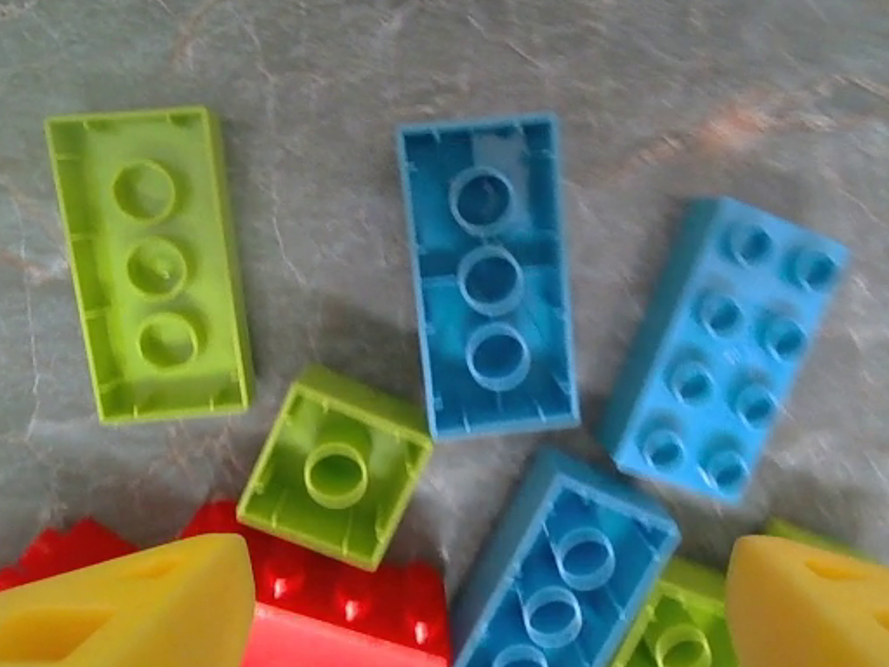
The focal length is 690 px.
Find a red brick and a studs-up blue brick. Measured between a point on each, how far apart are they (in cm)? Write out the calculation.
Red brick: at (341, 636), depth ≈ 14.1 cm
Studs-up blue brick: at (728, 346), depth ≈ 15.0 cm
Gap across the image ≈ 10.3 cm
Depth gap = 15.0 − 14.1 = 0.9 cm
Straight-line distance = √(gap across the image² + depth gap²) = √(10.3² + 0.9²) = 10.3 cm
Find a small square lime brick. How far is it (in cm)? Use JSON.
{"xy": [337, 468], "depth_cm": 14.9}
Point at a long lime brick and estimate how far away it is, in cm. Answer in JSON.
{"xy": [150, 263], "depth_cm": 14.6}
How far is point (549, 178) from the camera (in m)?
0.14
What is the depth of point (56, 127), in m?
0.14
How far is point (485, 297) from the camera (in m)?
0.14
